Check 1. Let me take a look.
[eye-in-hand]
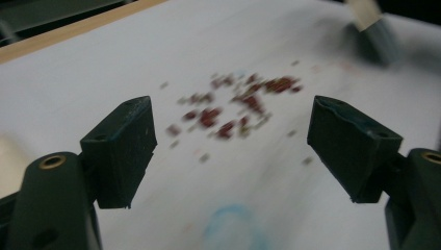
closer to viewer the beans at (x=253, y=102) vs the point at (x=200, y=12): The beans at (x=253, y=102)
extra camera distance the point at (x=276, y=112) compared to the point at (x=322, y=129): 157 mm
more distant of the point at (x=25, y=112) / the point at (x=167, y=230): The point at (x=25, y=112)
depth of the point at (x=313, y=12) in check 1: 445 mm
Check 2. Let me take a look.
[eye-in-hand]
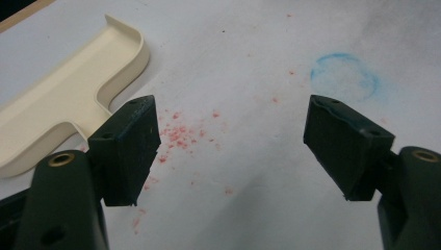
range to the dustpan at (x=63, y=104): 210 mm
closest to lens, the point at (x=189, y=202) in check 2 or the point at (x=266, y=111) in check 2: The point at (x=189, y=202) in check 2
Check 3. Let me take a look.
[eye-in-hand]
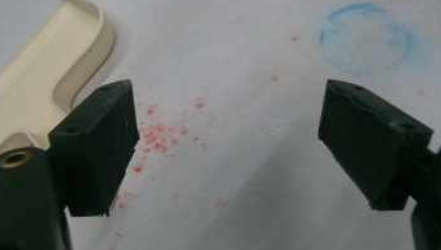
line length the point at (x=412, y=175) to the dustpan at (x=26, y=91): 251 mm
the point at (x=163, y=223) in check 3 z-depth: 141 mm
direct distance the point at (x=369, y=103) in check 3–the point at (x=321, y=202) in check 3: 58 mm
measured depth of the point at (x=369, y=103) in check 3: 83 mm
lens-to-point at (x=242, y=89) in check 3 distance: 159 mm
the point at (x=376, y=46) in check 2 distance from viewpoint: 175 mm
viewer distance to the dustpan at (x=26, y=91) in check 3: 214 mm
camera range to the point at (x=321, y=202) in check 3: 125 mm
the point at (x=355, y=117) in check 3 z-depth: 87 mm
